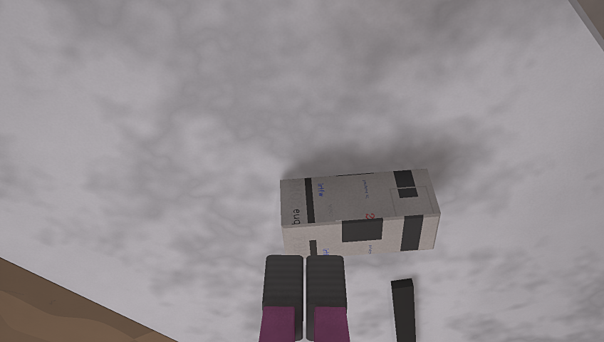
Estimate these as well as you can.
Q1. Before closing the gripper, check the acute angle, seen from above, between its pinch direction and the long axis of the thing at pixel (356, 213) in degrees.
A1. 3

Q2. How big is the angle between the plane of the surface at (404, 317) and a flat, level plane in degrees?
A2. 0

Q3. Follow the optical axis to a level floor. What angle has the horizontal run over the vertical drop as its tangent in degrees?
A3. 46

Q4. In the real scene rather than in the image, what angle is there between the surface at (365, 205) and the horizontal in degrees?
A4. 90

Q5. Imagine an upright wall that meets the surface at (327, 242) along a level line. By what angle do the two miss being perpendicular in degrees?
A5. 0

